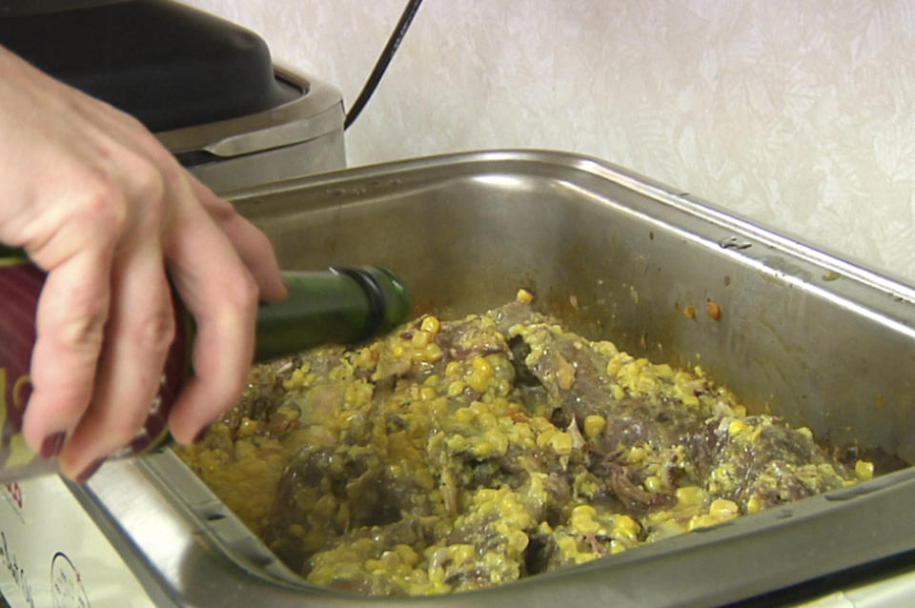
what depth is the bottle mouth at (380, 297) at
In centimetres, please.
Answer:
Around 68.0 cm.
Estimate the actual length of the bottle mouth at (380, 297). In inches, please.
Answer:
Roughly 1.1 in.
